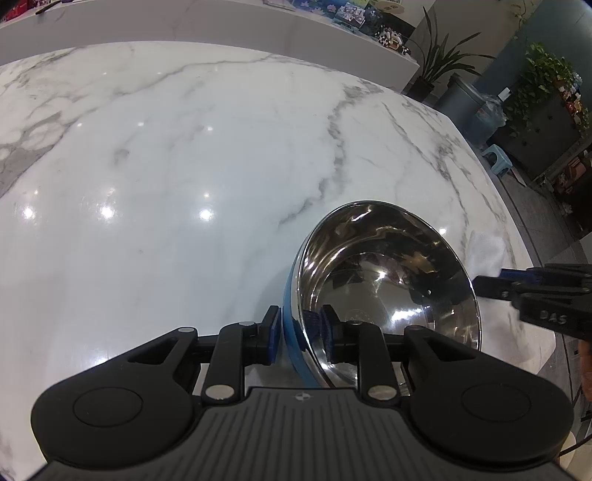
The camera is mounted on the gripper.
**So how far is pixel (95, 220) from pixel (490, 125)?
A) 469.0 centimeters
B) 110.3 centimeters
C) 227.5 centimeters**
C)

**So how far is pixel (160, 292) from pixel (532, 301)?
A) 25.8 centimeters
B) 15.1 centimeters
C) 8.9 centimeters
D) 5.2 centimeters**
A)

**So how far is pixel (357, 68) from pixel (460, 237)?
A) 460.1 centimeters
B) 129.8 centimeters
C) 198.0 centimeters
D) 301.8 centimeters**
B)

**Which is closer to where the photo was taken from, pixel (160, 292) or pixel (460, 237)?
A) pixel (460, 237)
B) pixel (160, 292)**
B)

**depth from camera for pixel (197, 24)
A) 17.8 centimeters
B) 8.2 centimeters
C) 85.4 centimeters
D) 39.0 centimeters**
C)

